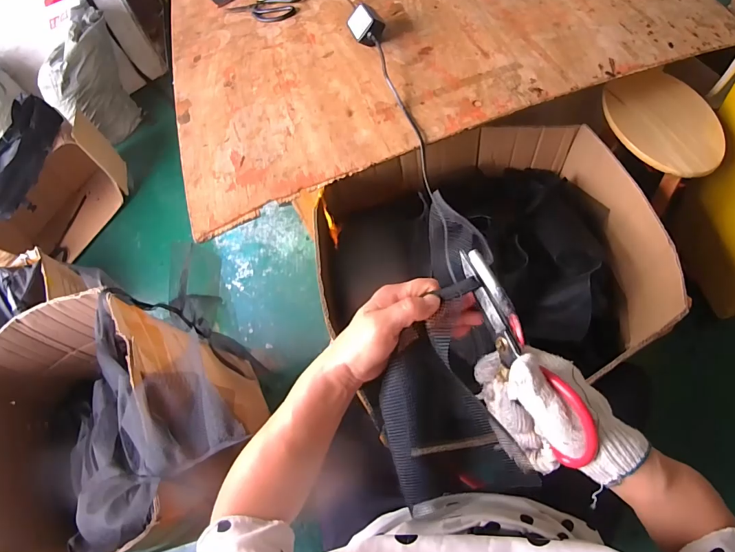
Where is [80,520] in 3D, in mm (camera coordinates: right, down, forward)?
(-459, 397, 475)

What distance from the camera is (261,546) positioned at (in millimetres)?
295

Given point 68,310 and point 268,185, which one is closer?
point 268,185

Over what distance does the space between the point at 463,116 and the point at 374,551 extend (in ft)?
1.672

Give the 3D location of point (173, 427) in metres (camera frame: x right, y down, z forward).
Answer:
(-0.267, 0.211, 0.514)

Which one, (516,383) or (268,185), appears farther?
(268,185)

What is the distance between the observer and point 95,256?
1.544 meters

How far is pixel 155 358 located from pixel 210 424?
26.5 centimetres

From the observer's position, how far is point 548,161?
0.770 m

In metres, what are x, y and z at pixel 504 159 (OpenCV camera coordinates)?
(0.266, -0.227, 0.775)

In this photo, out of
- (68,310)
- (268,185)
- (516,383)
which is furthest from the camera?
(68,310)

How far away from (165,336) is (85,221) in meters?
1.301

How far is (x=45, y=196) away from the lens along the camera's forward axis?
5.062ft

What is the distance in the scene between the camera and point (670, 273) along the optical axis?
1.791 ft

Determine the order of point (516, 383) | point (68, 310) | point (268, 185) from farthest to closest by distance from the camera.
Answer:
point (68, 310)
point (268, 185)
point (516, 383)

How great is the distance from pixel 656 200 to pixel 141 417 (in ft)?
3.241

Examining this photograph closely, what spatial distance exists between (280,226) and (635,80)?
113.6 cm

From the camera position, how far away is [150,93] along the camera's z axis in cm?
187.7

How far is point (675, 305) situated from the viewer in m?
0.538

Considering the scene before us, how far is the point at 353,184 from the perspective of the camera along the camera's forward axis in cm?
75.1

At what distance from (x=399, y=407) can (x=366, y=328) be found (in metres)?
0.084

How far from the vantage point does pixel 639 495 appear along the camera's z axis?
0.896 feet
